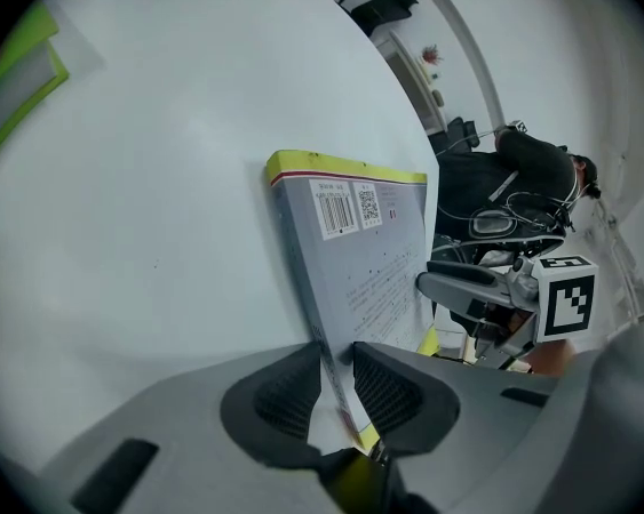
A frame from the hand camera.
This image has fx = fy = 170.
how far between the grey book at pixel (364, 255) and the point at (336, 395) 11.0 centimeters
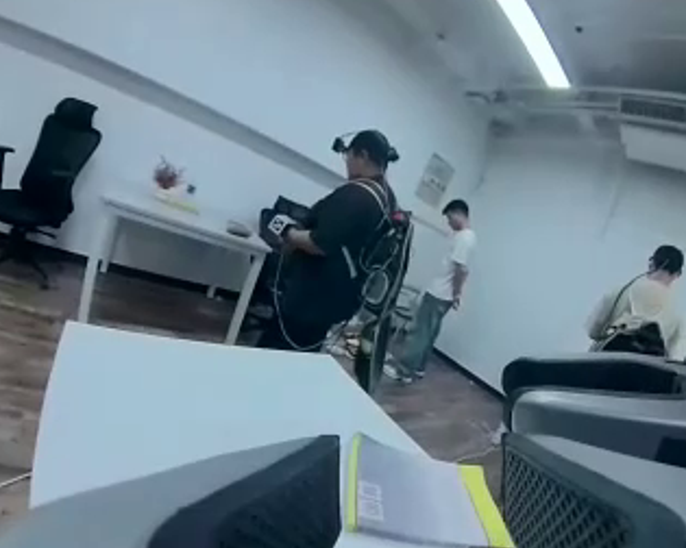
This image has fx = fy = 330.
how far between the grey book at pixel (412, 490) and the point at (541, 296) 316.7 centimeters
